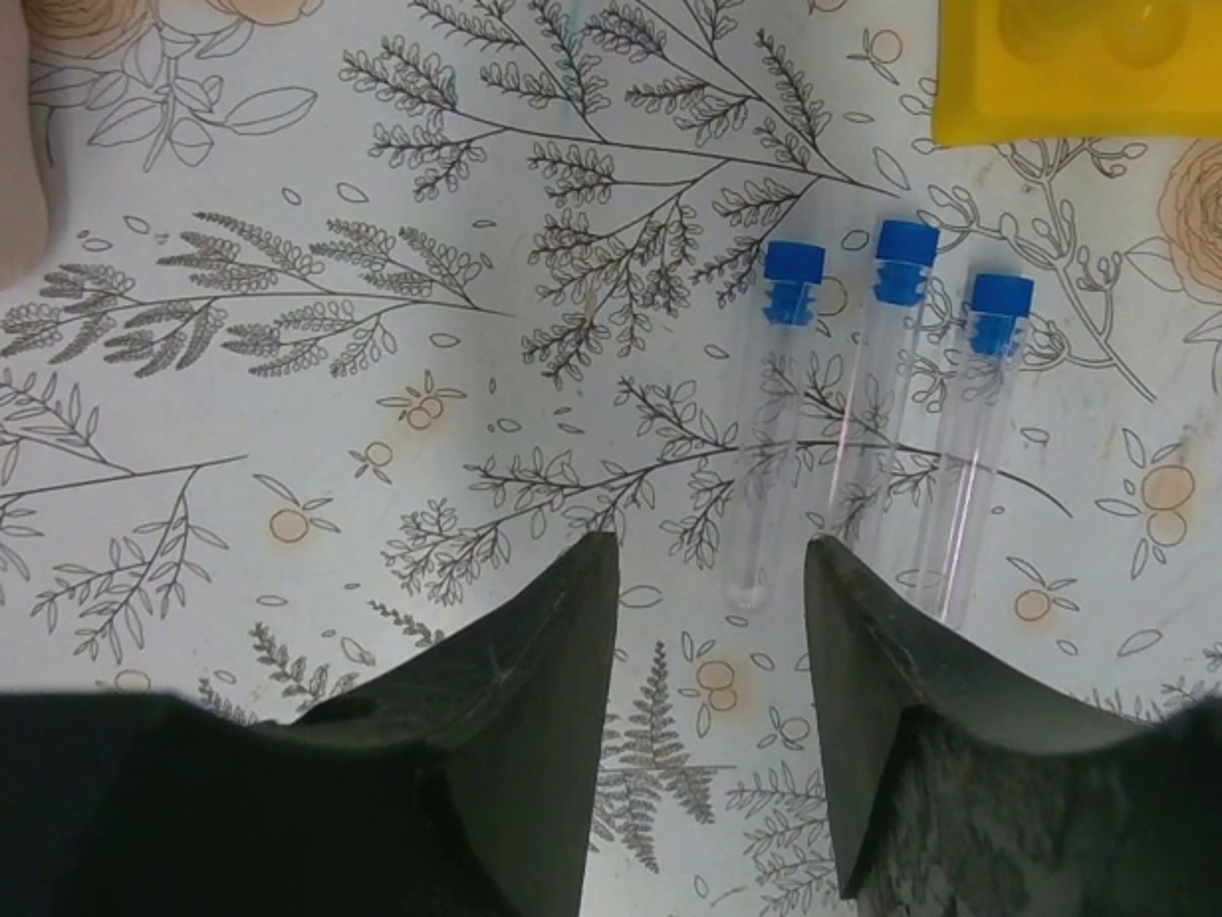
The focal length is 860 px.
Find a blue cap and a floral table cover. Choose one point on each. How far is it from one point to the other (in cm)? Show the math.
Blue cap: at (790, 257), depth ≈ 18.0 cm
Floral table cover: at (358, 366), depth ≈ 19.3 cm
Gap across the image ≈ 9.9 cm
Depth gap = 19.3 - 18.0 = 1.3 cm
Distance = √(gap across the image² + depth gap²) = √(9.9² + 1.3²) = 10.0 cm
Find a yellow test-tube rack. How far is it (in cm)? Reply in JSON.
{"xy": [1088, 48], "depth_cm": 17.3}
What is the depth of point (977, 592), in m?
0.207
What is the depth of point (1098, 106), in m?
0.175
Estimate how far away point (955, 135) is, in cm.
18.5
